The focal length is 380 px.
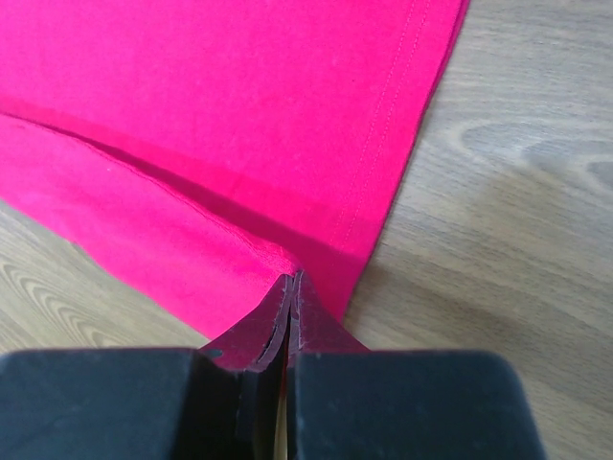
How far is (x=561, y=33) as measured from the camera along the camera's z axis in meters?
0.147

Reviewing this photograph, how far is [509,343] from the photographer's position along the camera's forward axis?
6.44 inches

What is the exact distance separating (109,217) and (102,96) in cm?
8.6

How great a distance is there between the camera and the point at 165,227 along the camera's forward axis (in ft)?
0.788

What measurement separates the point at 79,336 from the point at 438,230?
29.3 centimetres

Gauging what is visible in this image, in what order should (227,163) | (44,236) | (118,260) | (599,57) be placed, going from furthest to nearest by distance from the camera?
(44,236) > (118,260) > (227,163) > (599,57)

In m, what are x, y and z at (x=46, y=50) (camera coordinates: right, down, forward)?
(-0.205, -0.143, 0.293)

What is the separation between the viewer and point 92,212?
27.2 cm

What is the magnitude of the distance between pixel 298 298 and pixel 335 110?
0.369 feet

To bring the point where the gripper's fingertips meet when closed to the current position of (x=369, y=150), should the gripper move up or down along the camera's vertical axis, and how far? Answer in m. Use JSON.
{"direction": "up", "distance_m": 0.059}

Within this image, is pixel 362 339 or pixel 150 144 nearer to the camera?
pixel 362 339

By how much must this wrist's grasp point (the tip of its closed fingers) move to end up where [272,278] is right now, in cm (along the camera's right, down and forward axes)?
(-1.4, 0.5, 5.4)

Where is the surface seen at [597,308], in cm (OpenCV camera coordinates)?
(11.5, 3.0, 14.8)

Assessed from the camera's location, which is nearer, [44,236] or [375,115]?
[375,115]

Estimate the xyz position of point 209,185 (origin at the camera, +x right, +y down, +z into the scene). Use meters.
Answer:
(-0.060, -0.029, 0.230)

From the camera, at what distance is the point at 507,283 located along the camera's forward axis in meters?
0.162

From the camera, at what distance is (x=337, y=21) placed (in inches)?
7.26

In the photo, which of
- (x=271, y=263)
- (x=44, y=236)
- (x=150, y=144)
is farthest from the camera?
(x=44, y=236)

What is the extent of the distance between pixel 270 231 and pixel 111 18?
191mm

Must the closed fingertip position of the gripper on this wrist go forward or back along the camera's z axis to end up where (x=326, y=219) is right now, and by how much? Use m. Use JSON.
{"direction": "forward", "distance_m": 0.048}

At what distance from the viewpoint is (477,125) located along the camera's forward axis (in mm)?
163

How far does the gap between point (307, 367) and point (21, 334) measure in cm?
41.9

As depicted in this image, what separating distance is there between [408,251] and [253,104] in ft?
0.381

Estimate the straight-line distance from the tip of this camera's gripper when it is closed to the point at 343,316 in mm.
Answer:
59

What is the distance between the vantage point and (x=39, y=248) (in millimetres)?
323

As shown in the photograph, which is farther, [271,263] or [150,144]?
[150,144]

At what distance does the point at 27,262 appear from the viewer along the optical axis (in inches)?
13.10
